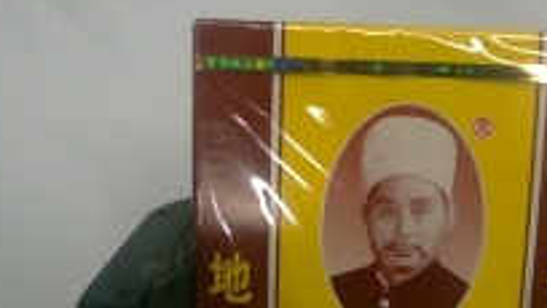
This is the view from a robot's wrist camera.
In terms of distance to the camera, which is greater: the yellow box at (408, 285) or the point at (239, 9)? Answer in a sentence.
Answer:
Given the yellow box at (408, 285) and the point at (239, 9), the farther one from the lens is the point at (239, 9).
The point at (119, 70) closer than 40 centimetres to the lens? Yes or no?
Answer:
Yes.
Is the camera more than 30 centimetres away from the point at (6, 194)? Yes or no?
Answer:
No.
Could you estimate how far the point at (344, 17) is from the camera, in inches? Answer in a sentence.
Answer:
The camera is separated from the point at (344, 17) by 8.0 inches.
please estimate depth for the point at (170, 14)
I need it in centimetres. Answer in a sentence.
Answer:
Seen from the camera, the point at (170, 14) lies at a depth of 20.9 centimetres.
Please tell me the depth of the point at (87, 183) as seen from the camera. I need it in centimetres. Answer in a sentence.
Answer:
In camera coordinates, the point at (87, 183) has a depth of 18.7 centimetres.
